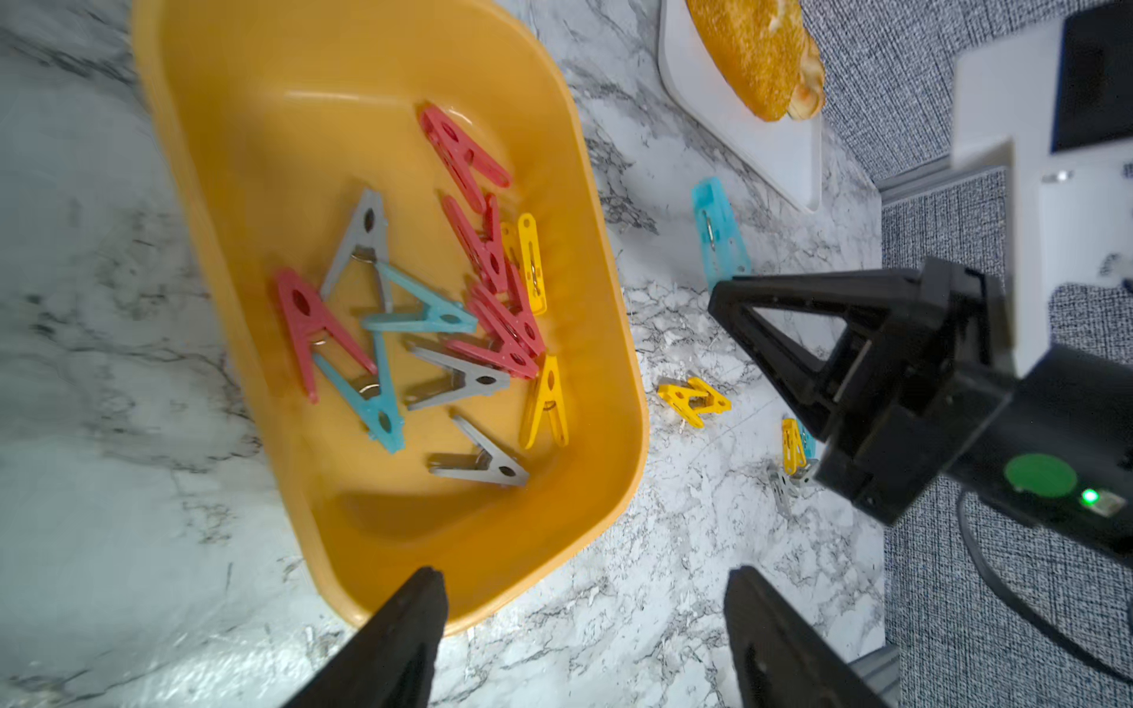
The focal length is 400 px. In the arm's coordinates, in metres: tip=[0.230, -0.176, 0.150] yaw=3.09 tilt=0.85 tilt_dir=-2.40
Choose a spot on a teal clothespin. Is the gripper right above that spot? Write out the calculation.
Teal clothespin: at (721, 244)
Where the gripper would land: (409, 487)
Gap right in the picture ≈ 0.107 m
Gap up in the picture ≈ 0.111 m
Picture right, in the arm's axes = (cos(yaw), sin(yaw)) = (cos(3.09), sin(3.09)) = (-0.999, 0.052)
Picture up, in the arm's axes = (-sin(yaw), cos(yaw)) = (-0.052, -0.999)
Move = gap right * picture right + gap up * picture up = 0.107 * (-0.999, 0.052) + 0.111 * (-0.052, -0.999) = (-0.113, -0.105) m
Goal = tip + move = (0.230, -0.176) + (-0.113, -0.105) = (0.117, -0.281) m
Distance to move = sqrt((-0.113)^2 + (-0.105)^2) = 0.154 m
Lined up (within 0.02 m)? 0.154 >= 0.02, so no
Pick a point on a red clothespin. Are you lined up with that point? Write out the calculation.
Red clothespin: at (308, 318)
Where the gripper would land: (409, 487)
Gap right in the picture ≈ -0.047 m
Gap up in the picture ≈ 0.074 m
Picture right, in the arm's axes = (cos(yaw), sin(yaw)) = (cos(3.09), sin(3.09)) = (-0.999, 0.052)
Picture up, in the arm's axes = (-sin(yaw), cos(yaw)) = (-0.052, -0.999)
Move = gap right * picture right + gap up * picture up = -0.047 * (-0.999, 0.052) + 0.074 * (-0.052, -0.999) = (0.043, -0.076) m
Goal = tip + move = (0.230, -0.176) + (0.043, -0.076) = (0.273, -0.252) m
Distance to move = sqrt(0.043^2 + (-0.076)^2) = 0.087 m
Lined up (within 0.02 m)? 0.087 >= 0.02, so no
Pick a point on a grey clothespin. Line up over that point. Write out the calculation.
Grey clothespin: at (497, 470)
Where the gripper would land: (409, 487)
Gap right in the picture ≈ 0.044 m
Gap up in the picture ≈ 0.004 m
Picture right, in the arm's axes = (cos(yaw), sin(yaw)) = (cos(3.09), sin(3.09)) = (-0.999, 0.052)
Picture up, in the arm's axes = (-sin(yaw), cos(yaw)) = (-0.052, -0.999)
Move = gap right * picture right + gap up * picture up = 0.044 * (-0.999, 0.052) + 0.004 * (-0.052, -0.999) = (-0.044, -0.002) m
Goal = tip + move = (0.230, -0.176) + (-0.044, -0.002) = (0.186, -0.178) m
Distance to move = sqrt((-0.044)^2 + (-0.002)^2) = 0.044 m
Lined up before moving (within 0.02 m)? 0.044 >= 0.02, so no
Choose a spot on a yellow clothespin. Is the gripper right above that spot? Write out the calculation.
Yellow clothespin: at (674, 394)
Where the gripper would land: (409, 487)
Gap right in the picture ≈ 0.196 m
Gap up in the picture ≈ 0.045 m
Picture right, in the arm's axes = (cos(yaw), sin(yaw)) = (cos(3.09), sin(3.09)) = (-0.999, 0.052)
Picture up, in the arm's axes = (-sin(yaw), cos(yaw)) = (-0.052, -0.999)
Move = gap right * picture right + gap up * picture up = 0.196 * (-0.999, 0.052) + 0.045 * (-0.052, -0.999) = (-0.198, -0.035) m
Goal = tip + move = (0.230, -0.176) + (-0.198, -0.035) = (0.032, -0.211) m
Distance to move = sqrt((-0.198)^2 + (-0.035)^2) = 0.201 m
Lined up (within 0.02 m)? 0.201 >= 0.02, so no
